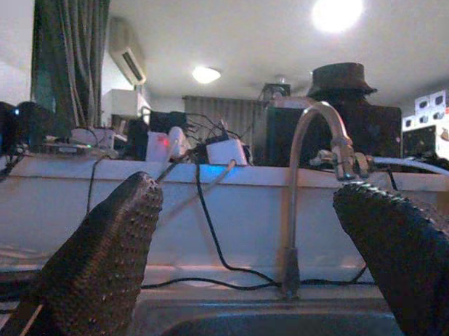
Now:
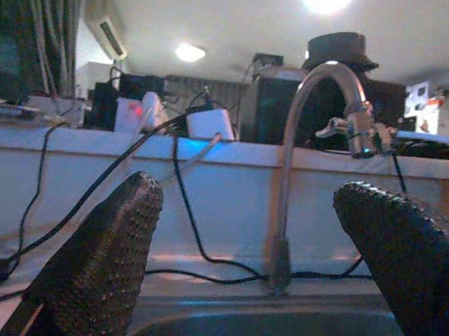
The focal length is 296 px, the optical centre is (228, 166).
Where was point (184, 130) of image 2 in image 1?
[205, 157]
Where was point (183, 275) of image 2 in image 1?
[207, 282]
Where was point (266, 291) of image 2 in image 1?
[279, 295]
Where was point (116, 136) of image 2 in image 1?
[149, 165]
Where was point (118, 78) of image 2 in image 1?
[147, 115]
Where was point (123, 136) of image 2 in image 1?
[155, 165]
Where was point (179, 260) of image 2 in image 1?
[204, 269]
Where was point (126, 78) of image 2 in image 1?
[155, 114]
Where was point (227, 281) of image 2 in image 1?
[245, 287]
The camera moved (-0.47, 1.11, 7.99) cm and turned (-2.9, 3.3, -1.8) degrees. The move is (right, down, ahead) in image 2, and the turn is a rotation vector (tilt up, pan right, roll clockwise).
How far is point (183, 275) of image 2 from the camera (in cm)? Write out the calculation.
In image 1: (207, 282)
Lens distortion: small
With the camera's turn undone = (207, 282) rotated by (2.9, -3.3, 1.8) degrees = (187, 265)
Parallax in y = 265 - 275 = -10 px
Pixels from centre = 265 - 166 = 99 px
Depth = (focal length * move down - pixels from centre * move ahead) / parallax = (296 * 1.11 - 99 * 7.99) / (-10) = (328.56 - 791.01) / (-10) = -462.45 / (-10) = 46.2 cm
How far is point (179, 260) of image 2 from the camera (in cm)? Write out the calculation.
In image 1: (204, 269)
Lens distortion: small
With the camera's turn undone = (204, 269) rotated by (2.9, -3.3, 1.8) degrees = (184, 252)
Parallax in y = 252 - 260 = -8 px, too small to triangulate
Estimated depth: about 47.4 cm
